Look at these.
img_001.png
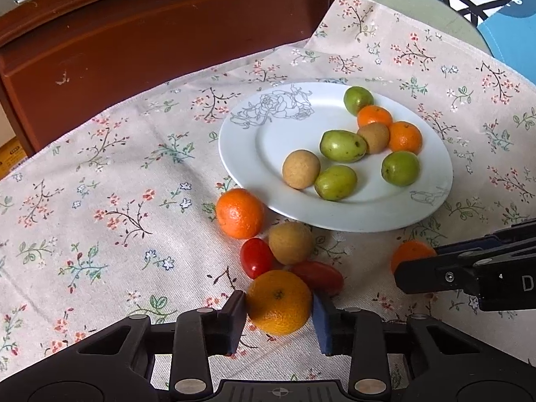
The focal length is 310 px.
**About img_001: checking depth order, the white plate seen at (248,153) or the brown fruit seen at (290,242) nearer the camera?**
The brown fruit is the nearer one.

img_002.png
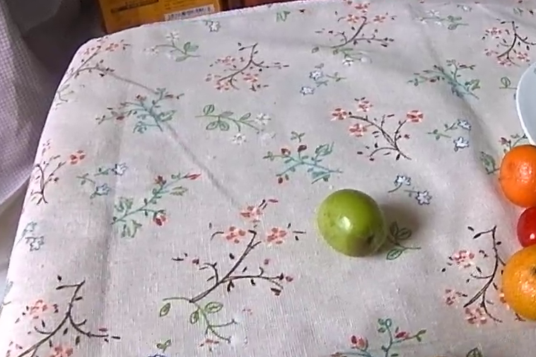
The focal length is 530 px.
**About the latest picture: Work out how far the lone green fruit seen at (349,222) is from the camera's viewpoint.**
Looks like 23.4 cm.

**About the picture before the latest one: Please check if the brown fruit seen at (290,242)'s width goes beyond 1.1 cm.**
yes

